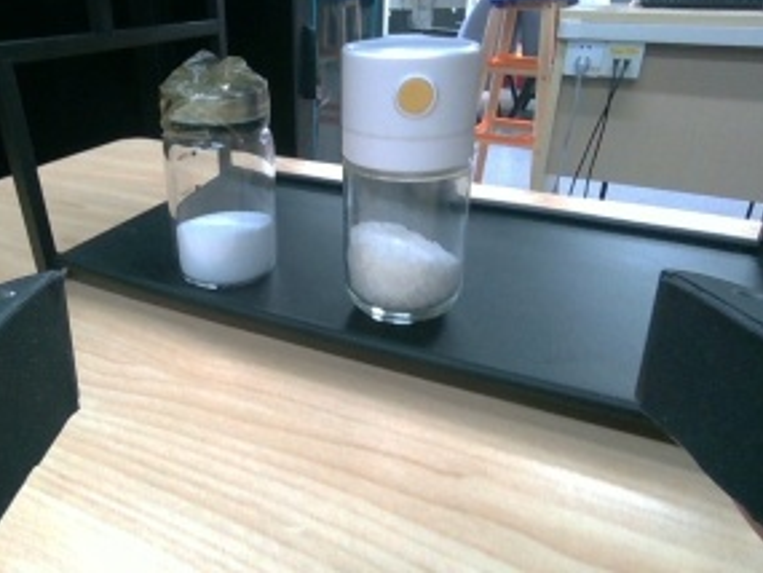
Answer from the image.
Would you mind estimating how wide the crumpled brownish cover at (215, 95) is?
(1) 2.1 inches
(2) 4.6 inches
(1)
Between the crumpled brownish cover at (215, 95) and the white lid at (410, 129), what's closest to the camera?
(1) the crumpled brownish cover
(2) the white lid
(2)
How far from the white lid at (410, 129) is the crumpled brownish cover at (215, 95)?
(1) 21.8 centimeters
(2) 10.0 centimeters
(2)
